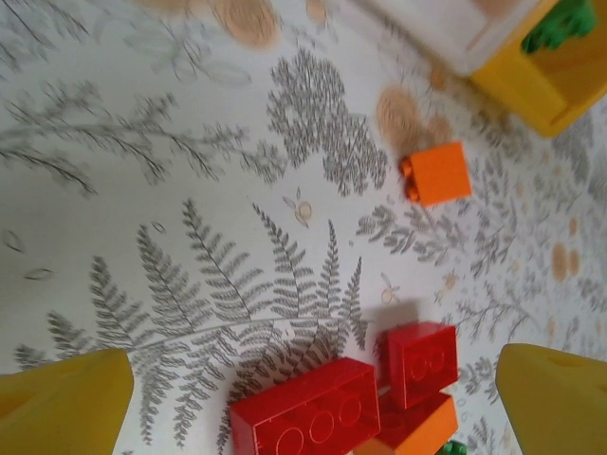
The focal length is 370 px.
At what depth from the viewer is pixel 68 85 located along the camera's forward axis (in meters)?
0.12

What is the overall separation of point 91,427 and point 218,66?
0.13 metres

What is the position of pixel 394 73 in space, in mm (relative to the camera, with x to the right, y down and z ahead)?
(52, -93, 220)

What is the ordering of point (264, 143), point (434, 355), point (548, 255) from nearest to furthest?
point (264, 143), point (434, 355), point (548, 255)

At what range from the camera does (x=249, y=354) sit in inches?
6.16

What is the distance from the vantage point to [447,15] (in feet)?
0.61

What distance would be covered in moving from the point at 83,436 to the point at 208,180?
0.313 ft

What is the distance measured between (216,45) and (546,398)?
0.528 ft

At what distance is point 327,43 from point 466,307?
0.20 metres

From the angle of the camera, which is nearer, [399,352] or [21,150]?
[21,150]

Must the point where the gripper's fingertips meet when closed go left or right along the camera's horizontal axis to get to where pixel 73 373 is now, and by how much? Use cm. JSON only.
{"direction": "left", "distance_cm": 5.1}

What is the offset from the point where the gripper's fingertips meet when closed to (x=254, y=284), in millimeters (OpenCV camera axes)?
(-24, -10, 65)

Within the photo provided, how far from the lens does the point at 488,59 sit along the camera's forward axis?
210 mm

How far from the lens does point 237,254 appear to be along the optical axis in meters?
0.15

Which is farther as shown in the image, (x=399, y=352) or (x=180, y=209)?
(x=399, y=352)

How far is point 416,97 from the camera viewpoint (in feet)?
0.76

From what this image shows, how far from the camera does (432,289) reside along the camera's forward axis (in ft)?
0.77

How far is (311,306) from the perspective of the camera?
17.7 cm

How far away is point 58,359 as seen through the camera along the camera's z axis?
0.380 feet

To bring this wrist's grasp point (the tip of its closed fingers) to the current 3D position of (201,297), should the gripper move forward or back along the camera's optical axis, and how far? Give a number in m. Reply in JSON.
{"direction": "forward", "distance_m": 0.051}

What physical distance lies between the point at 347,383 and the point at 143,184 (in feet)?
0.39

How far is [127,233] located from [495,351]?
274mm

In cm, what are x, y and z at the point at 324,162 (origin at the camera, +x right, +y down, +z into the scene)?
(0.9, -3.3, 18.5)

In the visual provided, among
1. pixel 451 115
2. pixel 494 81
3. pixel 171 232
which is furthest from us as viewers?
pixel 451 115

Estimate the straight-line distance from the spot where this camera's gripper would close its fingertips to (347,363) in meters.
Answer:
0.09

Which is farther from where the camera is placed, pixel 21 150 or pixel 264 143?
pixel 264 143

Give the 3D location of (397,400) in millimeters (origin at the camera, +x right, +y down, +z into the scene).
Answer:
(46, 87, 184)
